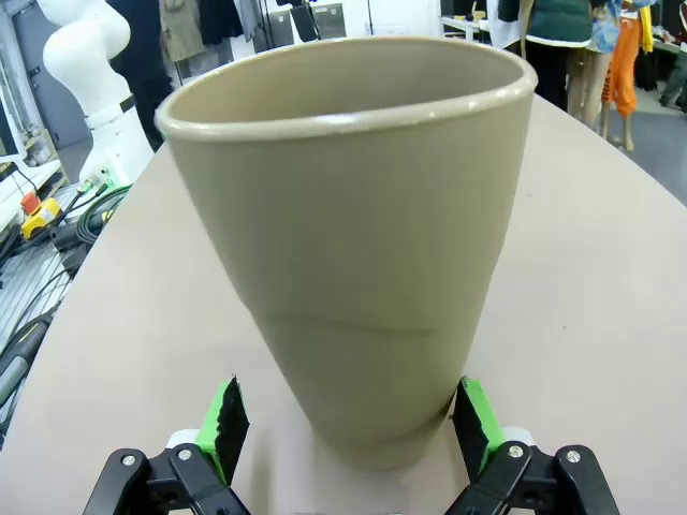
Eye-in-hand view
Q: Depth order question: does pixel <195, 408> come after pixel <505, 67> going away from the camera?
A: Yes
Q: Which has the larger distance to the camera, pixel <177, 34> or pixel <258, 289>?
A: Pixel <177, 34>
Q: distance camera pixel <536, 196>
A: ~12.1 in
